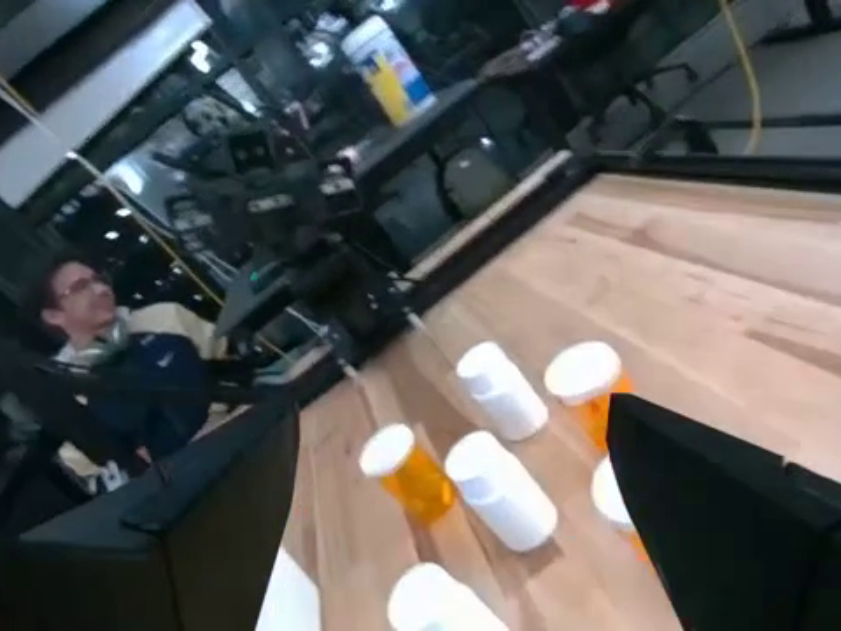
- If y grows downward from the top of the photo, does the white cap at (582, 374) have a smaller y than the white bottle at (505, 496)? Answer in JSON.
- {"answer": "yes"}
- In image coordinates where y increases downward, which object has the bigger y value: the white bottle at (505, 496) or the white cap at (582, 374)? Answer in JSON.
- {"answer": "the white bottle"}
